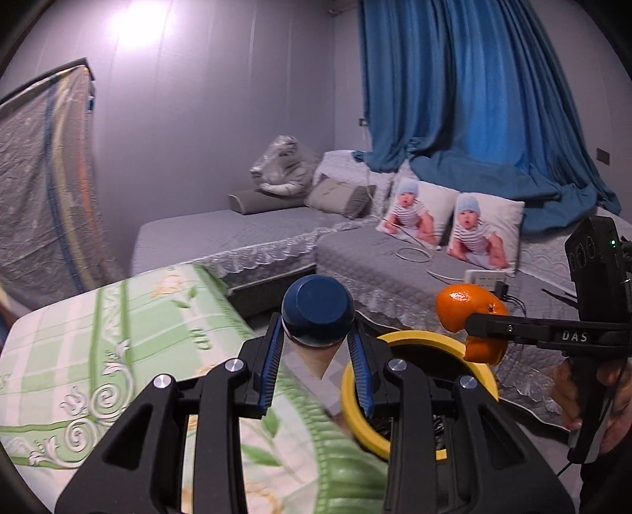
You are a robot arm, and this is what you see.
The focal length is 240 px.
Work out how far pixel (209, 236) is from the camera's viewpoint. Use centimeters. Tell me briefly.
Pixel (209, 236) appears at a camera distance of 127.7 centimeters.
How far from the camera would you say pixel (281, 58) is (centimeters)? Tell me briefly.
Measured from the camera, pixel (281, 58) is 171.5 centimeters away.
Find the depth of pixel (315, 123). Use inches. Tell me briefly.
In this image, the depth of pixel (315, 123) is roughly 87.6 inches.
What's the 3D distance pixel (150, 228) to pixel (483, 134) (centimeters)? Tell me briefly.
Pixel (150, 228) and pixel (483, 134) sit about 237.9 centimeters from each other.
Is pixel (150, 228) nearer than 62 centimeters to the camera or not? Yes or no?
No.
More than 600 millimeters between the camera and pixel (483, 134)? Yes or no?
Yes.
